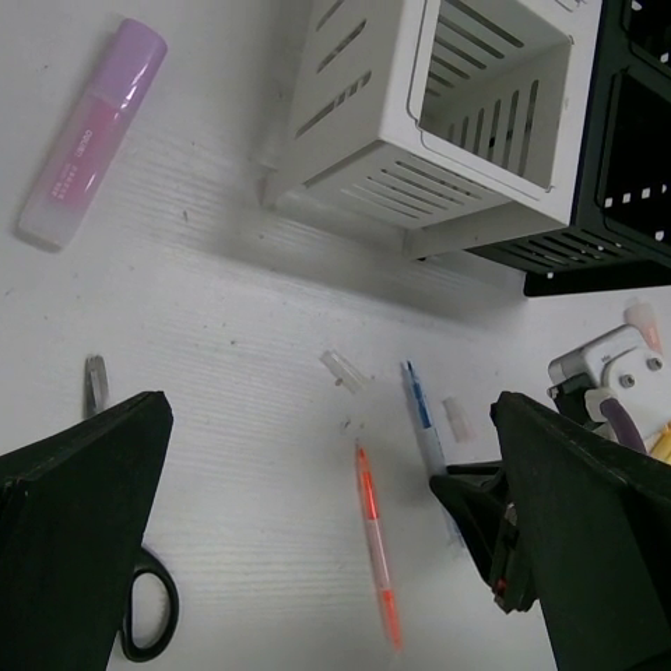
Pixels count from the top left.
distance from camera to the white organizer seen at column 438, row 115?
=> Approx. 32.8cm
What advance is still needed to bring the fingertips level with the pink highlighter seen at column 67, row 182?
=> Approx. 14.1cm
Is the cap seen at column 136, row 52 inside 10cm of the manipulator's finger tips? (yes/no)
=> No
Robot self-check: advance 14cm in gripper direction; still short of the orange-red pen? (yes/no)
=> No
what's the side-to-side gap from the fingers to the white organizer
=> Right by 5.8cm
